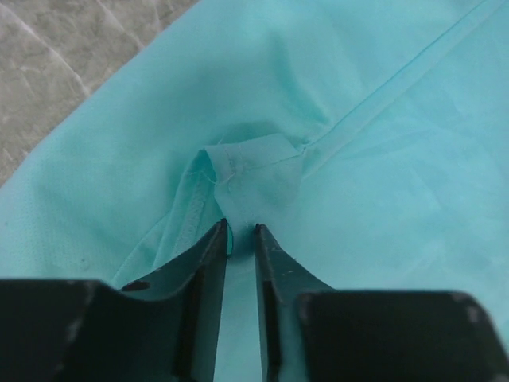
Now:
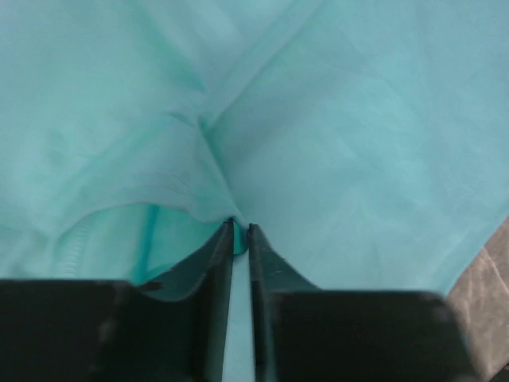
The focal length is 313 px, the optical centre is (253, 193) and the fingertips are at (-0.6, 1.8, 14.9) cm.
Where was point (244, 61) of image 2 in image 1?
[359, 110]
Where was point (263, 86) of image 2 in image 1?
[371, 135]
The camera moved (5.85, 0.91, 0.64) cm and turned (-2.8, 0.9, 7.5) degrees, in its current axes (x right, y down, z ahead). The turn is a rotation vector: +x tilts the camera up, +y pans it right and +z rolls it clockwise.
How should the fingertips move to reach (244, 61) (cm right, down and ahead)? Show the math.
Same point in image 1: (359, 110)
Lens distortion: small
With the camera's turn undone = (359, 110) rotated by (2.8, -0.9, -7.5) degrees = (342, 81)
Parallax in x = 342 − 244 = 98 px
Pixels from centre = 342 − 253 = 89 px
Depth = (focal length × move right − pixels from centre × move ahead) ÷ parallax = (313 × 5.85 − 89 × 0.64) ÷ 98 = (1831.05 − 56.96) ÷ 98 = 1774.09 ÷ 98 = 18.1 cm
Right of the camera = (x − centre x) × depth ÷ focal length = (244 − 253) × 18.1 ÷ 313 = -0.5 cm
Down from the camera = (y − centre y) × depth ÷ focal length = (61 − 193) × 18.1 ÷ 313 = -7.6 cm
From the fingertips = (right, down, depth) − fingertips = (-0.5, -7.6, 18.1) − (-0.6, 1.8, 14.9) = (0.1, -9.4, 3.2) cm
If I closed now, would that point be between the fingertips? no
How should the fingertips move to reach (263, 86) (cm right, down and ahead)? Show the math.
Same point in image 1: (371, 135)
Lens distortion: small
With the camera's turn undone = (371, 135) rotated by (2.8, -0.9, -7.5) degrees = (357, 105)
Parallax in x = 357 − 263 = 94 px
Pixels from centre = 357 − 253 = 104 px
Depth = (focal length × move right − pixels from centre × move ahead) ÷ parallax = (313 × 5.85 − 104 × 0.64) ÷ 94 = (1831.05 − 66.56) ÷ 94 = 1764.49 ÷ 94 = 18.8 cm
Right of the camera = (x − centre x) × depth ÷ focal length = (263 − 253) × 18.8 ÷ 313 = 0.6 cm
Down from the camera = (y − centre y) × depth ÷ focal length = (86 − 193) × 18.8 ÷ 313 = -6.4 cm
From the fingertips = (right, down, depth) − fingertips = (0.6, -6.4, 18.8) − (-0.6, 1.8, 14.9) = (1.2, -8.2, 3.9) cm
If I closed now, would that point be between the fingertips? no
